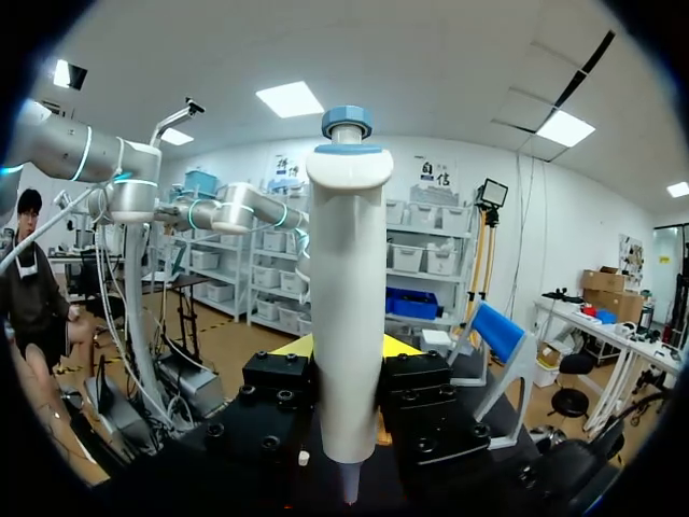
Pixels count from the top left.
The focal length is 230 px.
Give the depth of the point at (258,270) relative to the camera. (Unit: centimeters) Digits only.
246.7
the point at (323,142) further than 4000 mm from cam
No
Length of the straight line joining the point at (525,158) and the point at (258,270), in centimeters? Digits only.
372.9
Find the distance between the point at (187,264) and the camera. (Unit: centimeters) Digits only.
285.3
